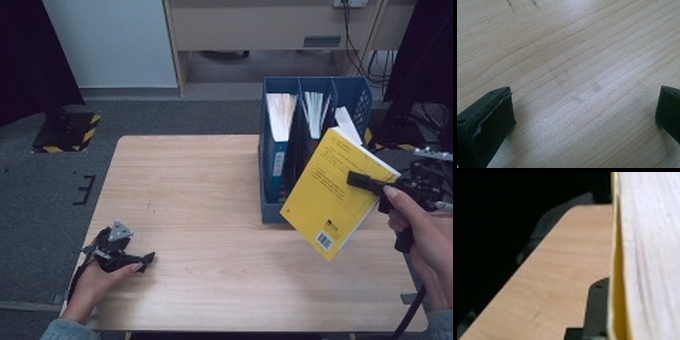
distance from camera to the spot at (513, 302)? approx. 70.4 cm
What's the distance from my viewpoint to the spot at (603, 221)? approx. 74.2 cm
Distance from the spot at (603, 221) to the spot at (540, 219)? approx. 137.1 cm
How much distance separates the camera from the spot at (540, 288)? approx. 68.9 cm
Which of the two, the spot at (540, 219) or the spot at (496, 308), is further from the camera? the spot at (540, 219)
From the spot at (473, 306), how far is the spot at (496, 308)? approx. 115.5 cm
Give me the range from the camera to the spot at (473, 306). approx. 182.9 cm
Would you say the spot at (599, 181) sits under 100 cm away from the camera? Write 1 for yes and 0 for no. 0
